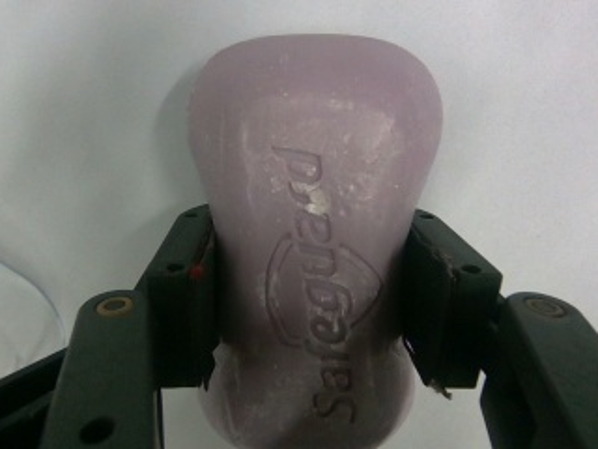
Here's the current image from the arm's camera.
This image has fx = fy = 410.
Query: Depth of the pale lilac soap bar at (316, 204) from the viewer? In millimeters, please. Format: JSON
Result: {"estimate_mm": 73}
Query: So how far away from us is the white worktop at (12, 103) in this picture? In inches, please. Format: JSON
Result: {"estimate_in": 3.8}
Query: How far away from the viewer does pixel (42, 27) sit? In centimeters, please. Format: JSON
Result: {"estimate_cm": 9.1}
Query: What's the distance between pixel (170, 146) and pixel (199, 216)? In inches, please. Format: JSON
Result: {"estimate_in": 0.8}
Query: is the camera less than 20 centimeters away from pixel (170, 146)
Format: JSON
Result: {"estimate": true}
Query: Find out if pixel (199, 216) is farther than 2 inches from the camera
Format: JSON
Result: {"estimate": true}
